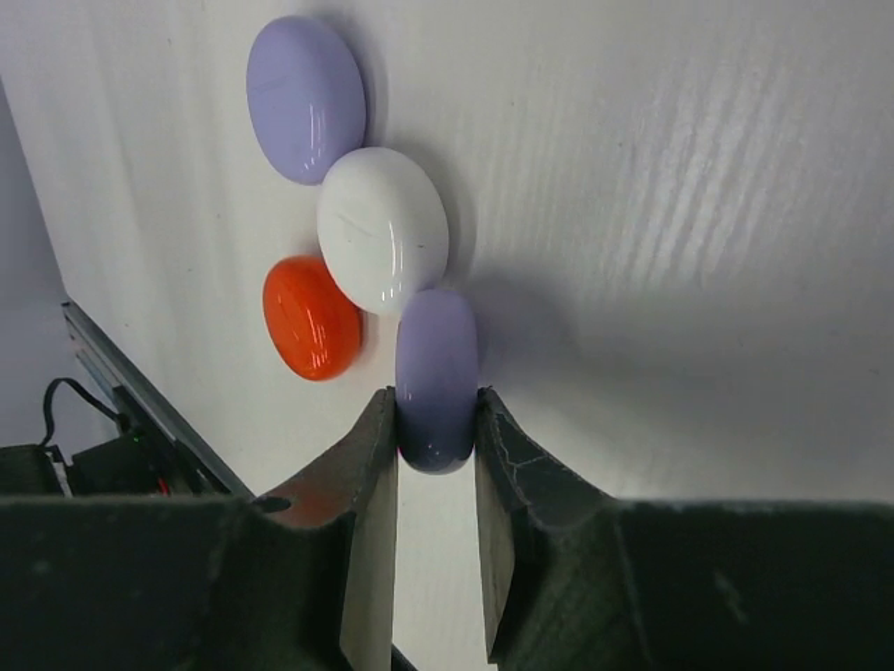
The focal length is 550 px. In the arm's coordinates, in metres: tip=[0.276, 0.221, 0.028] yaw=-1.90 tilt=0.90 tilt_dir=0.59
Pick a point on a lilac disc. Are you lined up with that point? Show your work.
Lilac disc: at (302, 77)
Going straight down, the gripper lands at: (490, 374)
Offset right in the image ≈ -0.058 m
Offset up in the image ≈ 0.083 m
Image right, in the arm's axes = (cos(yaw), sin(yaw)) = (cos(-1.90), sin(-1.90)) = (-0.323, -0.946)
Image up, in the arm's axes = (-sin(yaw), cos(yaw)) = (0.946, -0.323)
Move = offset right × image right + offset up × image up = -0.058 × (-0.323, -0.946) + 0.083 × (0.946, -0.323) = (0.097, 0.028) m
Target = tip + move = (0.276, 0.221) + (0.097, 0.028) = (0.373, 0.249) m
Length of the move = √(0.097² + 0.028²) = 0.101 m
Lined up (within 0.02 m)? 0.101 ≥ 0.02, so no
